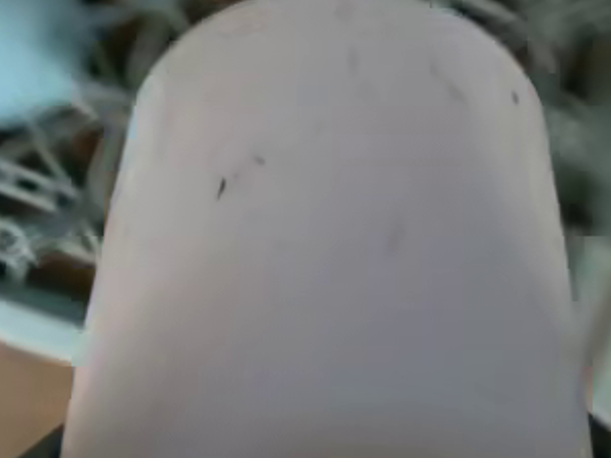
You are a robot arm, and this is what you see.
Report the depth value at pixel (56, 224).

Approx. 299 millimeters

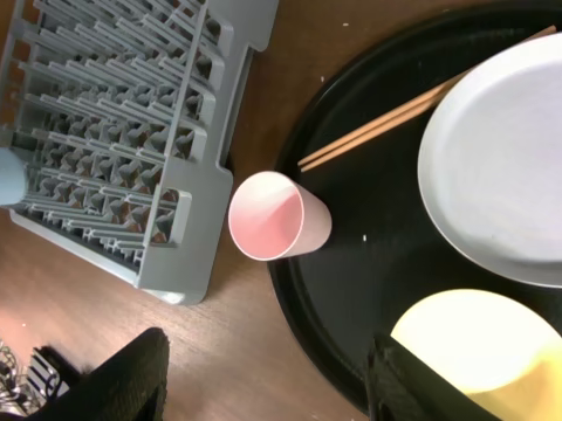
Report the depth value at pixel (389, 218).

Approx. 362 millimeters

